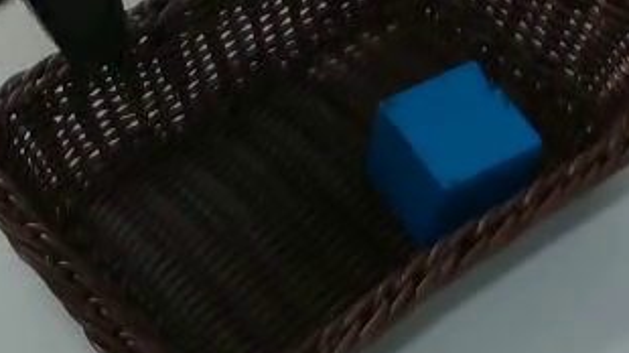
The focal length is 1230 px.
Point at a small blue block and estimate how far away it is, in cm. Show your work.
Position in the image: (457, 151)
Endpoints: (380, 190), (515, 108)
Apparent span = √((515 − 380)² + (190 − 108)²) = 158 px
True span ≈ 6.7 cm
Depth = focal length × true span ÷ apparent span = 1230 × 6.7 ÷ 158 = 52.2 cm
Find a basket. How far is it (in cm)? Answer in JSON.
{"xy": [189, 201], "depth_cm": 56.7}
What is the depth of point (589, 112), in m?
0.57
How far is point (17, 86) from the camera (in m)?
0.54
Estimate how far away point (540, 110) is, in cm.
58.6
